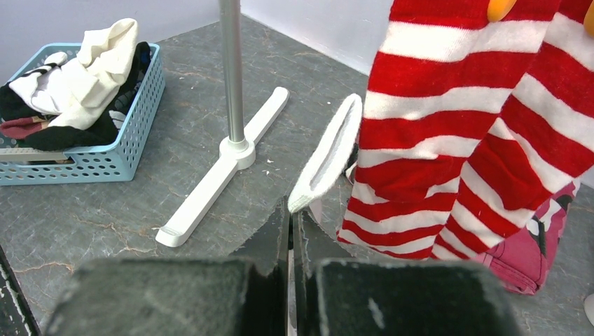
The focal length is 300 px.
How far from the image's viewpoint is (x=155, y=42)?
82.5 cm

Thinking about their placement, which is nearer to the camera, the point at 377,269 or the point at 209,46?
the point at 377,269

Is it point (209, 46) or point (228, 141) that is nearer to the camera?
point (228, 141)

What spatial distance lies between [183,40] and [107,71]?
36.2 centimetres

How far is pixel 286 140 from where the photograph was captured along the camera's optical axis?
54.2cm

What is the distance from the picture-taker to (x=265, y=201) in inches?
17.77

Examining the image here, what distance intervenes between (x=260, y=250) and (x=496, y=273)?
0.390 metres

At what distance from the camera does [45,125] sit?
458 millimetres

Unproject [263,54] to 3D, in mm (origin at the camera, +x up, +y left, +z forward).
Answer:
(283, 80, 744)

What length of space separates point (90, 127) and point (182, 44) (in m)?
0.400

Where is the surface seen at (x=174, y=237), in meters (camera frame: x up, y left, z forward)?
(-0.086, 0.152, 0.377)

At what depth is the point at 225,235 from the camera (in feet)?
1.347

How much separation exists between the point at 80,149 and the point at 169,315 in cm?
44.9

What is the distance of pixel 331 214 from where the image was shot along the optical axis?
0.442m

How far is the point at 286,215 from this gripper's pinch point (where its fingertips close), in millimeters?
35

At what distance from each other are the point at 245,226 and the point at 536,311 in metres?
0.379

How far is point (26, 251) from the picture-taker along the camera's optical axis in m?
0.381

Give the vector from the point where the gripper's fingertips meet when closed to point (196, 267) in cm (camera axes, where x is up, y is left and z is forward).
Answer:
(0.6, 0.9, -11.7)

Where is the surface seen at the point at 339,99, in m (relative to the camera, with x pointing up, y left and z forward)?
(0.145, -0.092, 0.632)

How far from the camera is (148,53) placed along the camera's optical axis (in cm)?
56.8

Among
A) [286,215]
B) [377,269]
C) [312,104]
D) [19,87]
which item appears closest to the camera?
[377,269]

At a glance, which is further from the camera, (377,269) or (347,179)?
(347,179)

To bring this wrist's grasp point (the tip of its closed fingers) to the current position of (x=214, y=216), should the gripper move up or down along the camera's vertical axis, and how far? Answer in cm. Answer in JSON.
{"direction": "down", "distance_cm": 5.1}

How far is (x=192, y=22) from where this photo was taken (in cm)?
87.8

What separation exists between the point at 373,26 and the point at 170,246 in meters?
0.601

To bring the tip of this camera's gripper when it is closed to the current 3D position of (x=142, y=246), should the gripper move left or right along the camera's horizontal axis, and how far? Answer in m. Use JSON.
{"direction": "left", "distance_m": 0.199}

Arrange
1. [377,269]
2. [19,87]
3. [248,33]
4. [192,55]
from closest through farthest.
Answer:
[377,269], [19,87], [192,55], [248,33]
